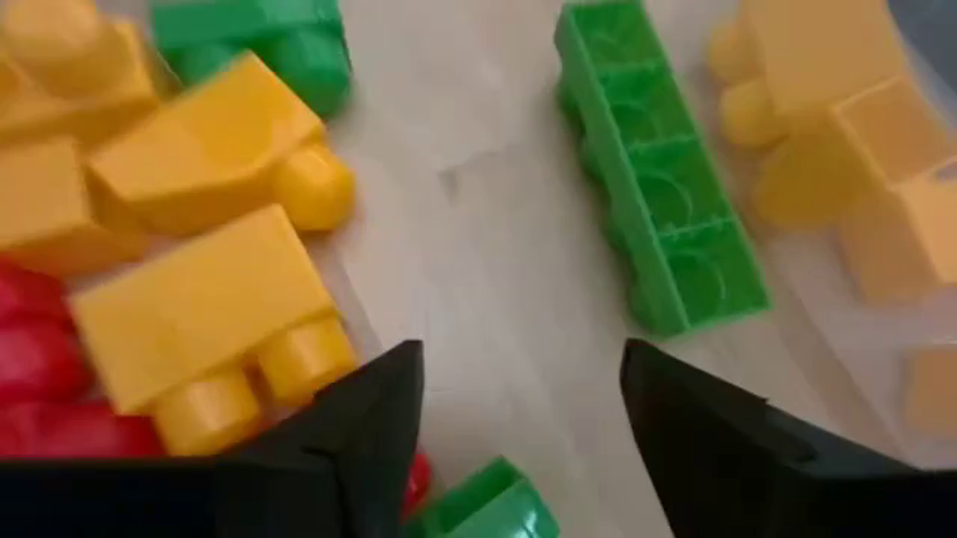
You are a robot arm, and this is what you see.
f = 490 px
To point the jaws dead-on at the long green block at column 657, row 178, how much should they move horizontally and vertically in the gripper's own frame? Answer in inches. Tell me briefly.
Move 2.1 inches to the right and 1.0 inches up.

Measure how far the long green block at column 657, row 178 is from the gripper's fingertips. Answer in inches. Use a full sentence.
The gap between the jaw tips and the long green block at column 657, row 178 is about 4.1 inches.

